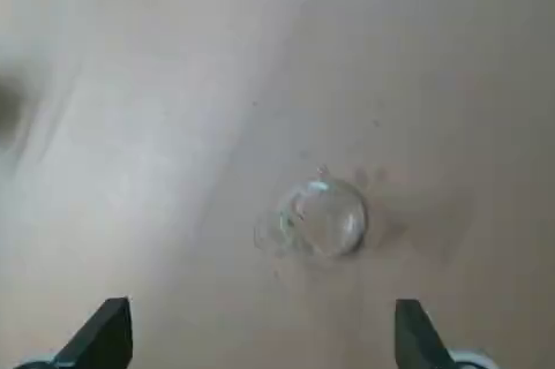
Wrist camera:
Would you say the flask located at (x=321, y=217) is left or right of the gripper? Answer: Right
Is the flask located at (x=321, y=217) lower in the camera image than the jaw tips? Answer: No
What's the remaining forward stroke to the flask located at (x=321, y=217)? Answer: About 0.330 m
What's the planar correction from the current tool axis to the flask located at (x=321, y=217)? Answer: Right 0.040 m and down 0.061 m
